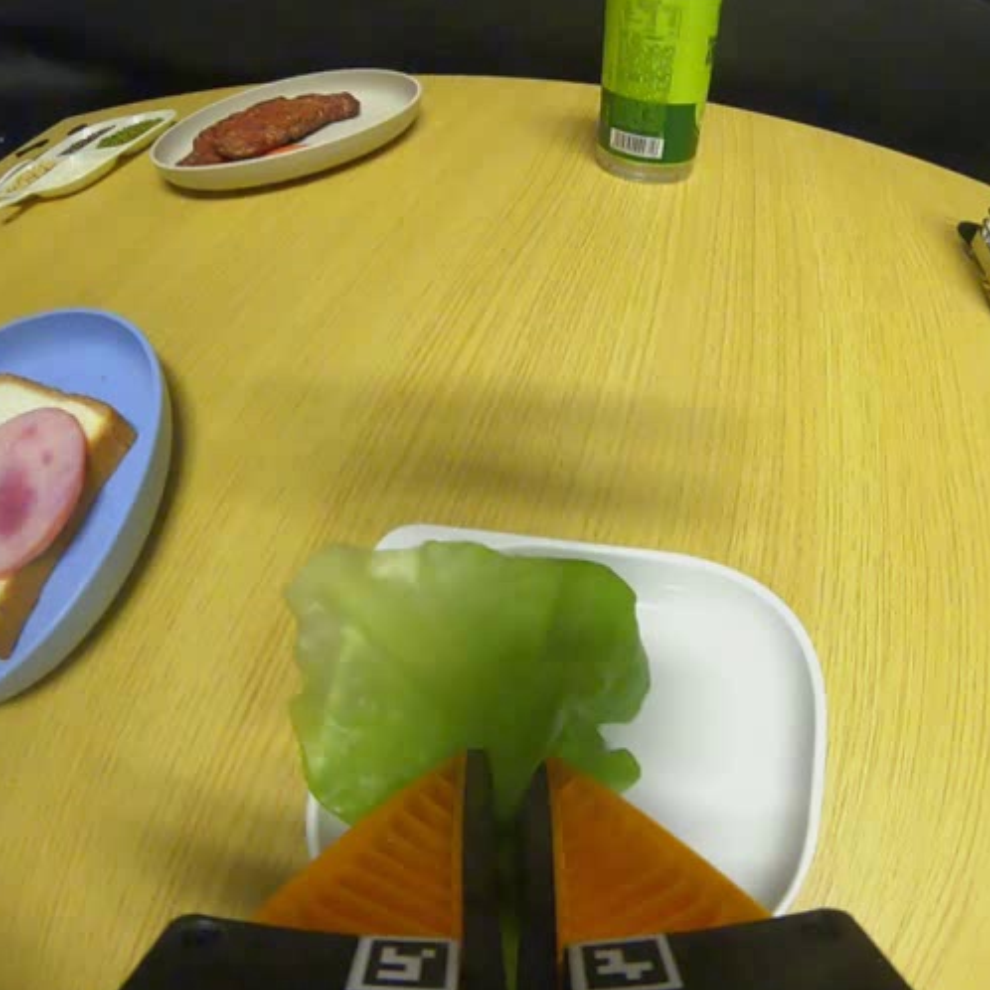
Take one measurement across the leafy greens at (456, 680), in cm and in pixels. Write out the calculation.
Real size ≈ 9.0 cm
Edge pixels: (299, 688), (649, 671)
Size in pixels = √((649 − 299)² + (688 − 671)²) = 350 px
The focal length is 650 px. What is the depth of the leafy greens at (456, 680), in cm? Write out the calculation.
Depth = focal length × real size ÷ size in pixels = 650 × 9.0 ÷ 350 = 16.7 cm
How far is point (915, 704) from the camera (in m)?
0.186
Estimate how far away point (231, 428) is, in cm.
24.5
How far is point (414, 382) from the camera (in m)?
0.257
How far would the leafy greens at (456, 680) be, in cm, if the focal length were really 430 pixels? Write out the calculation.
Depth = focal length × real size ÷ size in pixels = 430 × 9.0 ÷ 350 = 11.1 cm
